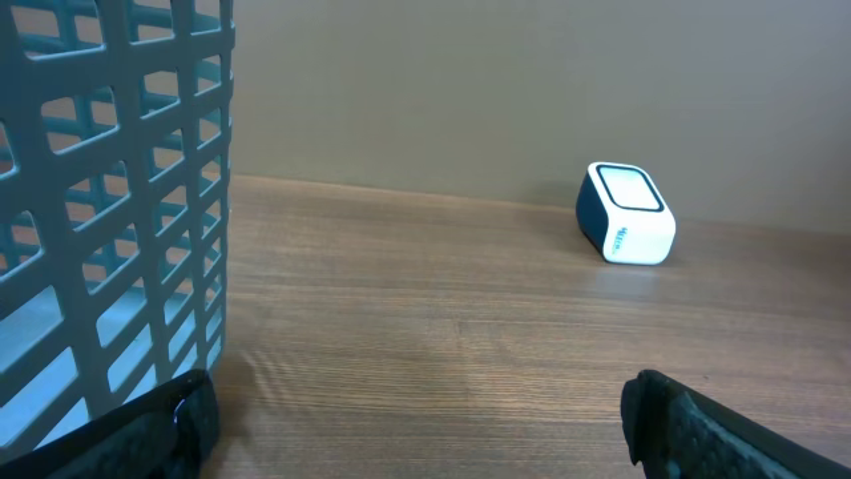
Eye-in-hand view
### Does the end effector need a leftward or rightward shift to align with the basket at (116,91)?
Left

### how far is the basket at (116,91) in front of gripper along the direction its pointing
57 mm

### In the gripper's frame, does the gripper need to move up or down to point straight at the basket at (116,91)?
Up

